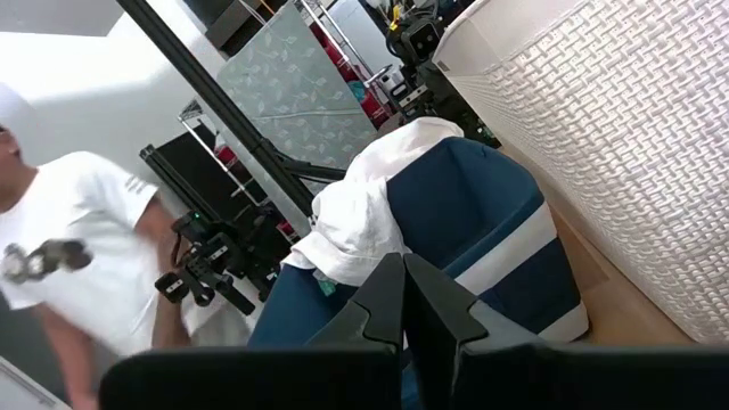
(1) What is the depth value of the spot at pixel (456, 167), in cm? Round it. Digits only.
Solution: 47
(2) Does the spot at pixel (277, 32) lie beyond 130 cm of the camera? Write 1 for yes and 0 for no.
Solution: 1
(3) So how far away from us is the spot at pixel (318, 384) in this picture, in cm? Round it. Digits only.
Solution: 3
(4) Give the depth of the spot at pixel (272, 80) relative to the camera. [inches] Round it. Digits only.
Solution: 106
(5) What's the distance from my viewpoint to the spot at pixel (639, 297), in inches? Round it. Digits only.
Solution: 11
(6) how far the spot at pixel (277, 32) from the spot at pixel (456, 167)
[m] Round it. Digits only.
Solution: 2.54
